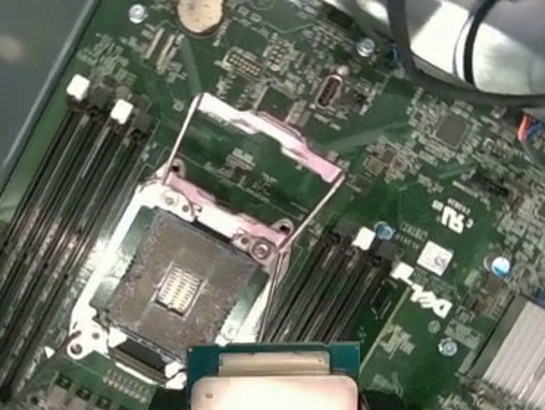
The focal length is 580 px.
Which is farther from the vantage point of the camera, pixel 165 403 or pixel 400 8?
pixel 400 8

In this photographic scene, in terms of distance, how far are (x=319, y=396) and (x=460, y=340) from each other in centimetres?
15.0

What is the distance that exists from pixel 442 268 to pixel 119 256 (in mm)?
147

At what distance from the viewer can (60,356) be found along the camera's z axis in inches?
10.39

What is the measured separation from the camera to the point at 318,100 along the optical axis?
24.6cm

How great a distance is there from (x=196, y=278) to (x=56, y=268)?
6.4 centimetres

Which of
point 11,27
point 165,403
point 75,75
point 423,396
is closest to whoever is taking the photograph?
point 165,403

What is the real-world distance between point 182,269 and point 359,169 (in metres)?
0.091

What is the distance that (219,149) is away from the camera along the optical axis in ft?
0.851

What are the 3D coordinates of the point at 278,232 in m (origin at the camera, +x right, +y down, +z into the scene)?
(0.002, 0.012, 0.252)

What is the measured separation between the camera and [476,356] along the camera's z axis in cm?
27.6

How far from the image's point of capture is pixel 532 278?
10.76 inches

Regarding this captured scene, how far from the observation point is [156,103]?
256 mm

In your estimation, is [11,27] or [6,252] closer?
[11,27]

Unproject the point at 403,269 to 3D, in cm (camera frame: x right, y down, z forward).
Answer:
(5.5, 2.7, 24.8)

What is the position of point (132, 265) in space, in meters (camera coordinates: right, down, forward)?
(-0.063, 0.027, 0.259)

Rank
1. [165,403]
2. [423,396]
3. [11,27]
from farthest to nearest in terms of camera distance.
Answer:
[423,396], [11,27], [165,403]

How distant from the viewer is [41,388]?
10.52 inches

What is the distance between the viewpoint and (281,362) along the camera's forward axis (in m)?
0.149

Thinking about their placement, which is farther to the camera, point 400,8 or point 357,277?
point 357,277

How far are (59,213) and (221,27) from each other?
11.0 centimetres

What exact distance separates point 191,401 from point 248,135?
14.1 cm

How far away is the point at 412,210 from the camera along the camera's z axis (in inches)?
10.51
